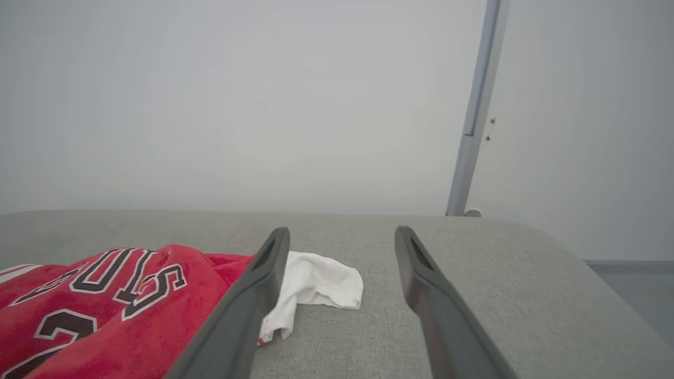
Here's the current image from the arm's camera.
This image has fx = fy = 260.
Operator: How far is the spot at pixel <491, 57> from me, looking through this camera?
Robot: 0.50m
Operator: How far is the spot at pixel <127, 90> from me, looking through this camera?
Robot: 0.51m
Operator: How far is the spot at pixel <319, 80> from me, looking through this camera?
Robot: 0.49m
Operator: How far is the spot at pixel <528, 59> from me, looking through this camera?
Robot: 0.52m
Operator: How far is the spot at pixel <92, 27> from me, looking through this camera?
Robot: 0.46m
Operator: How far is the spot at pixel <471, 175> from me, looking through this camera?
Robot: 0.63m
